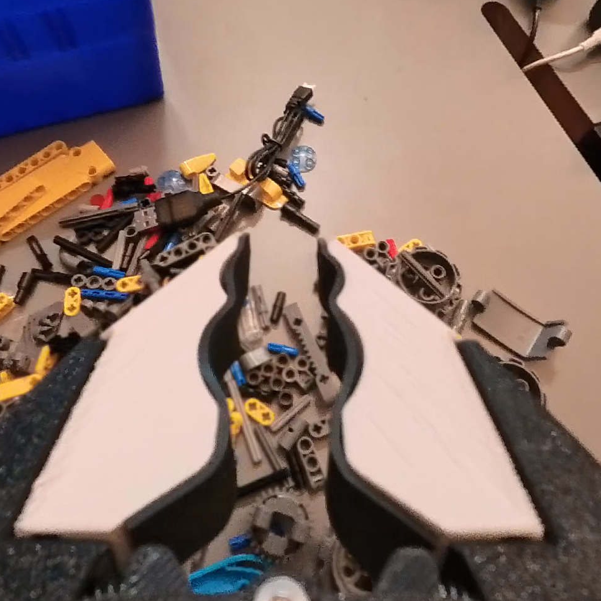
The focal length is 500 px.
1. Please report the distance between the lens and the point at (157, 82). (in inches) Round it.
It's about 11in away.
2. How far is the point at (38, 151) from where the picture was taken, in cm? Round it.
29cm or so.
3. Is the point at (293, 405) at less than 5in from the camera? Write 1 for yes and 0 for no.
0
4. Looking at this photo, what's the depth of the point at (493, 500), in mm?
It's 68mm away.
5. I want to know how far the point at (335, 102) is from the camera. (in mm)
About 313mm.
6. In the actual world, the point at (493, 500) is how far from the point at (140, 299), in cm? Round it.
About 21cm.
